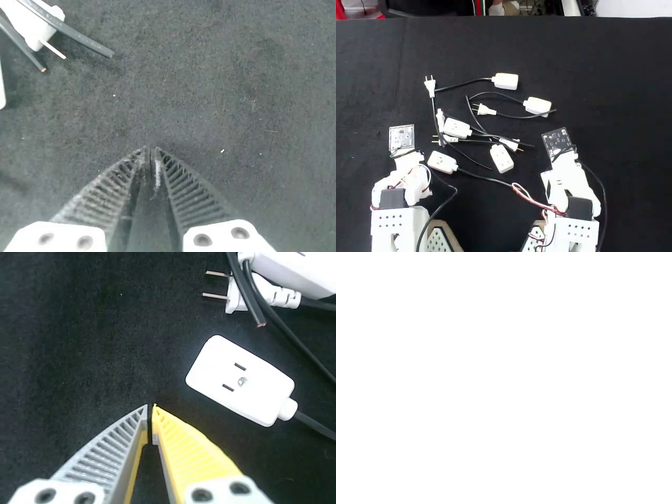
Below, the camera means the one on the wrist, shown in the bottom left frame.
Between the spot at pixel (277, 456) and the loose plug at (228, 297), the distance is 91 mm.
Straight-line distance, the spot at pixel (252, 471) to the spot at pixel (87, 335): 117 mm.
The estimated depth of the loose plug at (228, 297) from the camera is 126 mm.
